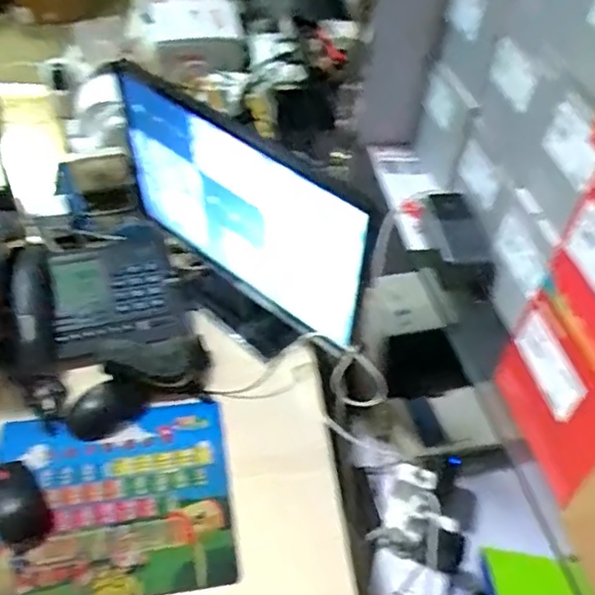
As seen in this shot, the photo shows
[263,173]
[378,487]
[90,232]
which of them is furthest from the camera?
[90,232]

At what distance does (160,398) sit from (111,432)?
0.252 feet

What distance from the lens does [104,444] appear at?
79.3cm

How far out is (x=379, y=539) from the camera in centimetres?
83.1

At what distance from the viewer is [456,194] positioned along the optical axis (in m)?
0.768

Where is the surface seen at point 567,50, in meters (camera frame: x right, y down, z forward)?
(0.250, -0.229, 0.573)

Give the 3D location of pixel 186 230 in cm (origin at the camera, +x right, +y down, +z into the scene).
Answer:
(-17.5, -10.6, 97.6)

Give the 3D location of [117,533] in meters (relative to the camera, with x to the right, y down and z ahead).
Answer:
(-0.207, 0.271, 0.711)

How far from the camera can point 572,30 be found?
1.835 feet

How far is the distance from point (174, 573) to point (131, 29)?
84.04 inches

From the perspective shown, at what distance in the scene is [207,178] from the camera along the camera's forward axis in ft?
2.729

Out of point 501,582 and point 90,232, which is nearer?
point 501,582

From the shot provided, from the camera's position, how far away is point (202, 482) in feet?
2.518

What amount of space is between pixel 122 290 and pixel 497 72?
58.2cm

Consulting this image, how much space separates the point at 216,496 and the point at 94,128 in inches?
29.59

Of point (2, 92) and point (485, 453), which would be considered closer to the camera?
point (485, 453)

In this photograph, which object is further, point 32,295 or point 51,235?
point 51,235

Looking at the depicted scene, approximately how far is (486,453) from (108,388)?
0.583m

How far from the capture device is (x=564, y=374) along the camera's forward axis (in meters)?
0.519

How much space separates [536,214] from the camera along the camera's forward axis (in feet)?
2.076

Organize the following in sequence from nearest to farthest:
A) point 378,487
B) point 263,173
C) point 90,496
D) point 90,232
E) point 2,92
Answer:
point 90,496 < point 263,173 < point 378,487 < point 90,232 < point 2,92

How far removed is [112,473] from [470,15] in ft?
2.327

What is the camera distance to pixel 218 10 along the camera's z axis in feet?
6.248
